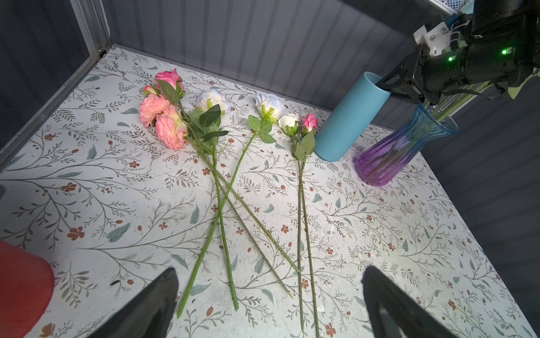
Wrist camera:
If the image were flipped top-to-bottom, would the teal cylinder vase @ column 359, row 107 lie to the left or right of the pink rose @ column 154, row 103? right
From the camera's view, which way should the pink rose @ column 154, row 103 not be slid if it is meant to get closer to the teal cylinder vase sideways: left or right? left
